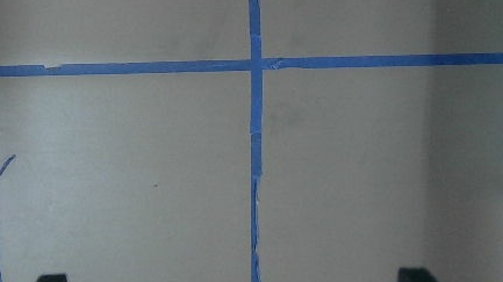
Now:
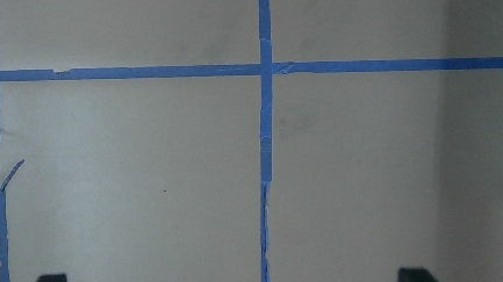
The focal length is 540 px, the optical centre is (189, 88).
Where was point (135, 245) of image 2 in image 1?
[126, 240]
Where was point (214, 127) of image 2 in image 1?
[204, 122]
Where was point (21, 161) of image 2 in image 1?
[12, 157]
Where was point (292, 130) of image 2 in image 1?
[282, 125]
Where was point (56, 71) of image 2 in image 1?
[47, 66]
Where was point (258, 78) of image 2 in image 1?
[248, 73]
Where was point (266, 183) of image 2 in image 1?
[256, 178]
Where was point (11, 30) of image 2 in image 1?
[2, 26]
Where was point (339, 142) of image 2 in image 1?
[329, 137]
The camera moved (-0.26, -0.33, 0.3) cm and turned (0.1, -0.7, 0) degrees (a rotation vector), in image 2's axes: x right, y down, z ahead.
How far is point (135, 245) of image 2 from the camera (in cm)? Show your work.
In image 1: (126, 240)
Lens distortion: small
Corrected for the turn = (126, 240) rotated by (-0.1, 0.7, 0) degrees = (133, 241)
Shift in y = 241 - 245 = -4 px, too small to triangulate
Depth: about 50.3 cm
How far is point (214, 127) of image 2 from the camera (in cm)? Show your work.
In image 1: (204, 122)
Lens distortion: small
Corrected for the turn = (204, 122) rotated by (-0.1, 0.7, 0) degrees = (211, 123)
Shift in y = 123 - 127 = -4 px, too small to triangulate
Depth: about 48.9 cm
